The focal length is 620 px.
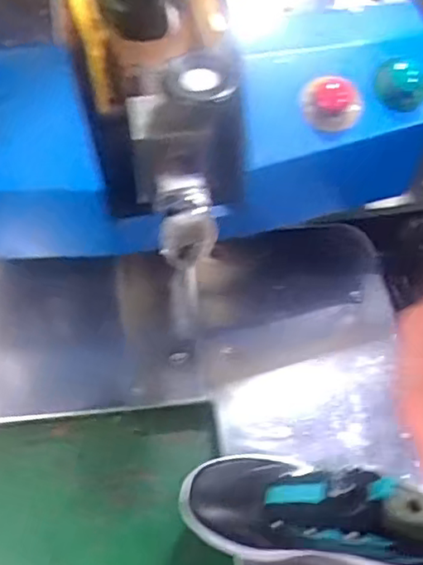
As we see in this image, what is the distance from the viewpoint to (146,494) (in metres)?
0.66

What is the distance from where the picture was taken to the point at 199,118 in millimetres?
573

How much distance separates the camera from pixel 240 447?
26.53 inches

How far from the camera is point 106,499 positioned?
0.66 meters

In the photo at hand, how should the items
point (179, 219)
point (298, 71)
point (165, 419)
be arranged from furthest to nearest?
point (165, 419), point (298, 71), point (179, 219)

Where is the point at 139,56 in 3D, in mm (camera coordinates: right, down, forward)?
(-77, -239, 674)

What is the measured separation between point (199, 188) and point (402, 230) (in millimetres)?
476

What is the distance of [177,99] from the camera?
1.804 feet

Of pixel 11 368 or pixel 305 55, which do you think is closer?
pixel 305 55

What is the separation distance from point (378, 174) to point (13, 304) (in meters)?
0.45

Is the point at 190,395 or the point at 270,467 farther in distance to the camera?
the point at 190,395

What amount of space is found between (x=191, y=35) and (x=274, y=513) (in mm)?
495

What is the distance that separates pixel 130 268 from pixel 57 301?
101 mm

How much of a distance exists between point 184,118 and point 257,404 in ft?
1.04

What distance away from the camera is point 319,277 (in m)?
0.85

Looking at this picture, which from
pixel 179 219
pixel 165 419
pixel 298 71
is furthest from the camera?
pixel 165 419

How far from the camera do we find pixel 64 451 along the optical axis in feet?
2.25

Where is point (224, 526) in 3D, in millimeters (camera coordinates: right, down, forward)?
(13, 235, 581)

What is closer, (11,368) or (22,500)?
(22,500)

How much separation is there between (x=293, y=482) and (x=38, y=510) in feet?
0.94

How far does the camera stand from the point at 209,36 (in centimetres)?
69.8

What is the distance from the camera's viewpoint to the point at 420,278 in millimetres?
1132

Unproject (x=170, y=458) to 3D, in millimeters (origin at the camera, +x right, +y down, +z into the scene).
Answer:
(-45, 197, 680)
